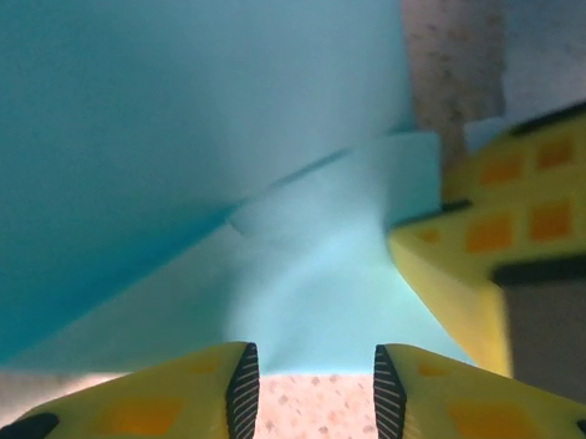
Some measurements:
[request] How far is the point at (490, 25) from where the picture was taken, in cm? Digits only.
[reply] 10.7
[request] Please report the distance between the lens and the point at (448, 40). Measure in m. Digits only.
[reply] 0.103
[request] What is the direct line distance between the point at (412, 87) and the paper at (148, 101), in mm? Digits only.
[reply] 57
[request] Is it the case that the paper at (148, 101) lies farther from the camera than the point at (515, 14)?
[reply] no
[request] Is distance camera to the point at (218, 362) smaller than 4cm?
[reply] no
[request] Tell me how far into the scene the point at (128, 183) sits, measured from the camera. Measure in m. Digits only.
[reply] 0.082
